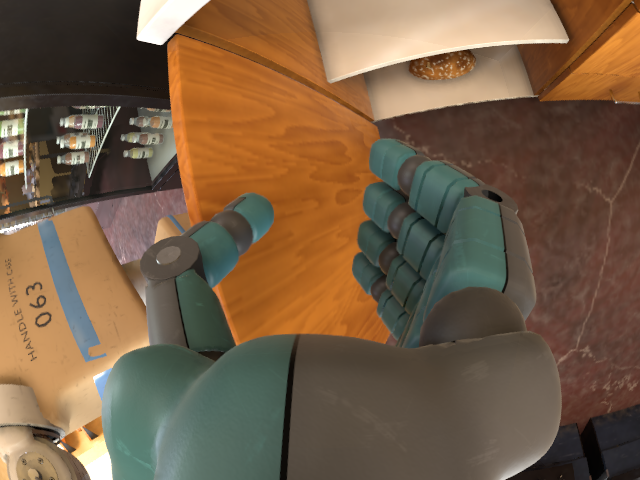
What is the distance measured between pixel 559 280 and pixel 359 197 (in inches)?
35.68

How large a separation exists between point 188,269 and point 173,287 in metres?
0.013

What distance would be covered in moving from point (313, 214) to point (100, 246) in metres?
0.361

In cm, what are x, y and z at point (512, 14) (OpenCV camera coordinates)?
(39.2, -45.9, 29.2)

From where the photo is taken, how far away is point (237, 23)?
0.274 meters

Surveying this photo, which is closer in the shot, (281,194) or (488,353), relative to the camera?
(488,353)

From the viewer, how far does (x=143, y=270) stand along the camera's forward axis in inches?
3.98

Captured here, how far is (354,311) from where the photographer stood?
0.475 metres

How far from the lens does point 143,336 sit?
29.4cm

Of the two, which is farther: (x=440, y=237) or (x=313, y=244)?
(x=313, y=244)

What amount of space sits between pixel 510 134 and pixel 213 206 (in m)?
0.989

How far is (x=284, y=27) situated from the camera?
38.1 centimetres

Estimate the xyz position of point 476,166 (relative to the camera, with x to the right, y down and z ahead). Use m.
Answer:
(0.567, -0.266, 0.818)

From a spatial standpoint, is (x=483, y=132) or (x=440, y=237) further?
(x=483, y=132)

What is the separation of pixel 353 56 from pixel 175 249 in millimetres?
563

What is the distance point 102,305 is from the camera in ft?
0.895

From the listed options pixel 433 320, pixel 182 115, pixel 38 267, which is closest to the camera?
pixel 433 320

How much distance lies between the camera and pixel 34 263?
227 millimetres

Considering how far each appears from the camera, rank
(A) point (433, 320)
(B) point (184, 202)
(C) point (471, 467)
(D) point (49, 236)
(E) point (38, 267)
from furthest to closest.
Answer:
(B) point (184, 202), (D) point (49, 236), (E) point (38, 267), (A) point (433, 320), (C) point (471, 467)

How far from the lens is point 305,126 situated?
0.402 metres

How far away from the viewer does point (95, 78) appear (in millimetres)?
420

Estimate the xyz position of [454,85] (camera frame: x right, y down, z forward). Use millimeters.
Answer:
(440, -505, 685)

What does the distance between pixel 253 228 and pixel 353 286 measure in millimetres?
359
